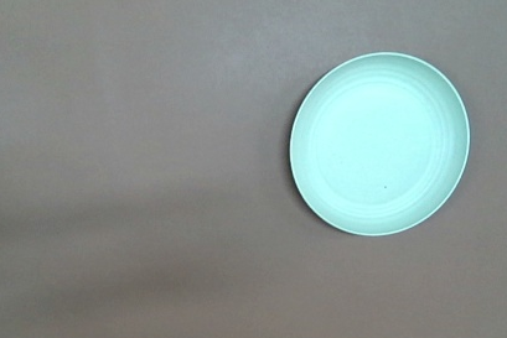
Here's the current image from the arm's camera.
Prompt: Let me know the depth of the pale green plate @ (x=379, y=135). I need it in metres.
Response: The depth is 0.606 metres.

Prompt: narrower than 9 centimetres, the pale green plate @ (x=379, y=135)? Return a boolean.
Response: False

